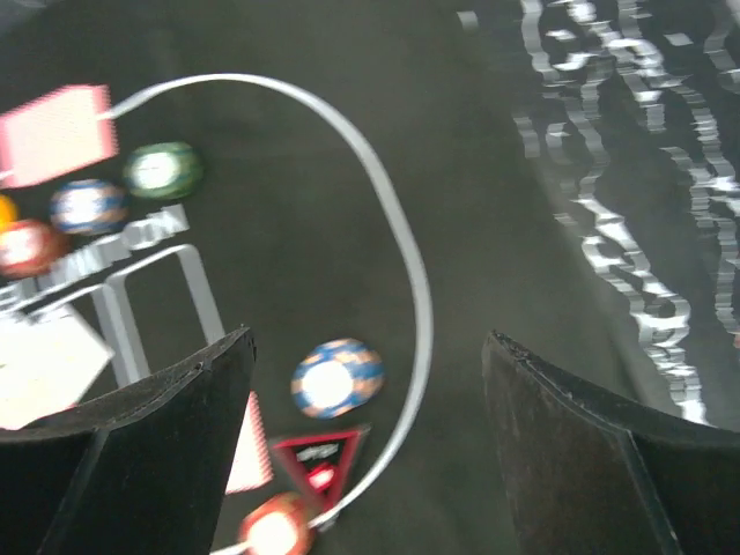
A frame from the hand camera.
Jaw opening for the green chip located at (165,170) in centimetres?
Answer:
5.5 cm.
